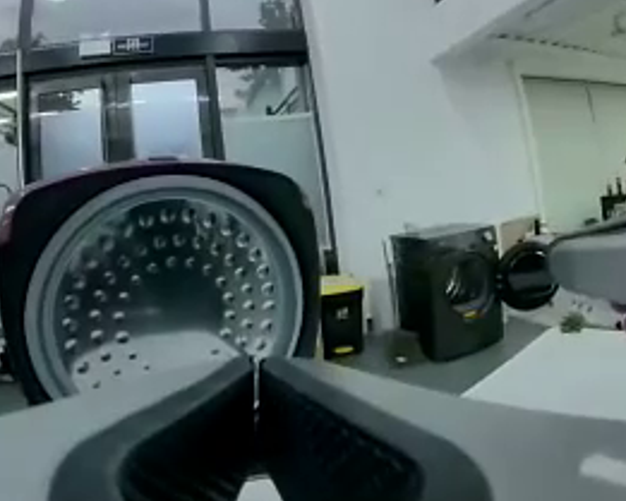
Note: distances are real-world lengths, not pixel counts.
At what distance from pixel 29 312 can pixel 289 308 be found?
0.687 ft

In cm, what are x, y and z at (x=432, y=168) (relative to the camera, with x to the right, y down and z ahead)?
(110.2, -71.4, 321.7)

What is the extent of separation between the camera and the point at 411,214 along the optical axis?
3186mm

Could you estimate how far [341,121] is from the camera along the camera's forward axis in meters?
2.898

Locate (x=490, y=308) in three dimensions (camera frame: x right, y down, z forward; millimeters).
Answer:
(1228, 418, 2482)

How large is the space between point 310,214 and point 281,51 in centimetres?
311.6

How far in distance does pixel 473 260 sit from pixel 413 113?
1.465m

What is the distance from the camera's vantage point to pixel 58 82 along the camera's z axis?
2.327 meters

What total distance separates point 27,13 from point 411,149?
12.107ft

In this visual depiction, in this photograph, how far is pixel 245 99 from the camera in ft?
9.516

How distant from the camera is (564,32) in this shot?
322.9cm

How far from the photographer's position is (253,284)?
0.312 m

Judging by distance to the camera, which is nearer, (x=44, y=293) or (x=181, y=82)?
(x=44, y=293)

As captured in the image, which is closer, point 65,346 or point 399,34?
point 65,346

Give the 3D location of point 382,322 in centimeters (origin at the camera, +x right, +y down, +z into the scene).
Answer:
(60.3, 62.6, 319.3)

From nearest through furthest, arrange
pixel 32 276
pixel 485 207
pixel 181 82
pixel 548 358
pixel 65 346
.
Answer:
pixel 32 276 < pixel 65 346 < pixel 548 358 < pixel 181 82 < pixel 485 207

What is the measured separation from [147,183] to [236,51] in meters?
3.068

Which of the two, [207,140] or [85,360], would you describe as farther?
[207,140]

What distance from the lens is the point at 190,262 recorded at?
0.907 ft

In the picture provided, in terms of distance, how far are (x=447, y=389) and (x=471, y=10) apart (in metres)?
2.810

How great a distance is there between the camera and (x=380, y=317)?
10.439ft

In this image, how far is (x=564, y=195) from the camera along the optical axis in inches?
156.39

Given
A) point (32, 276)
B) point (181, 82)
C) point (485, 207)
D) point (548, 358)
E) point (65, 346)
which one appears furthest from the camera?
point (485, 207)
